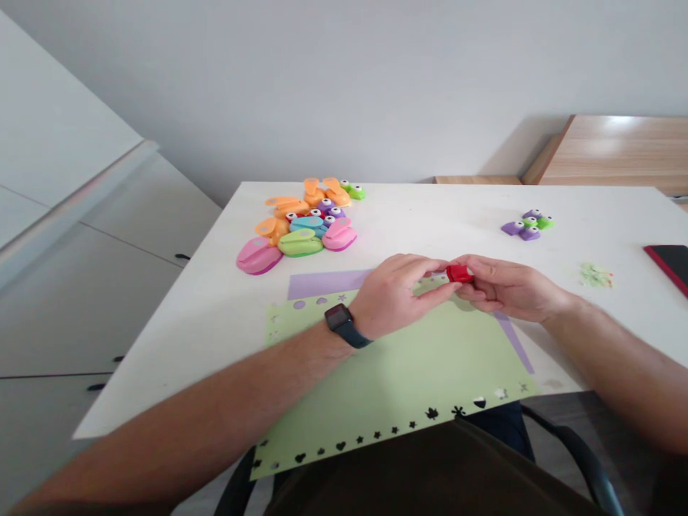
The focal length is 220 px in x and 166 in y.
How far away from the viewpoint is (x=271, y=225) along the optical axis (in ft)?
1.284

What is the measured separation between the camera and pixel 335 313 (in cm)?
25.9

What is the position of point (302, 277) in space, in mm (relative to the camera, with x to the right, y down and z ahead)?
(-57, 38, 368)

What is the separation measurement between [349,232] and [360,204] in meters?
0.115

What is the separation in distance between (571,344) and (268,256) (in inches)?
16.68

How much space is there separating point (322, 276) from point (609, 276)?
468 mm

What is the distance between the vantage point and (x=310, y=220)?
0.378 meters

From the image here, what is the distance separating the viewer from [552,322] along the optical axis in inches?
7.74

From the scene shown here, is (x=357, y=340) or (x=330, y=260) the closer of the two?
(x=357, y=340)

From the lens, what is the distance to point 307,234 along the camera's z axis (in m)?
0.365

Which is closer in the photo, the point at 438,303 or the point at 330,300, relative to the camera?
the point at 438,303

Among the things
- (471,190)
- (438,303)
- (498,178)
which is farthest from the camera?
(498,178)

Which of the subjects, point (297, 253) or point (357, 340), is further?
point (297, 253)

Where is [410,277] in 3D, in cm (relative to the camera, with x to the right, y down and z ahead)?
(6.6, 2.6, 21.8)

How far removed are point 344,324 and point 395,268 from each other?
9.0cm

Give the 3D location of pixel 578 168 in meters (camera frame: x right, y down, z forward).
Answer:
(0.971, -0.507, 0.695)

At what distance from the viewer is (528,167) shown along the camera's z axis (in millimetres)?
772

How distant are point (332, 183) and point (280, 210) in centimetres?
11.0

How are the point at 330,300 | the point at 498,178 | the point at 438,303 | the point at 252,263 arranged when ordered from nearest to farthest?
1. the point at 438,303
2. the point at 330,300
3. the point at 252,263
4. the point at 498,178

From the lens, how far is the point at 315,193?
443 millimetres

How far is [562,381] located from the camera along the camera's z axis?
207 mm

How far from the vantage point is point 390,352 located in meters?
0.268

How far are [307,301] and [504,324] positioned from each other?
27.6 cm
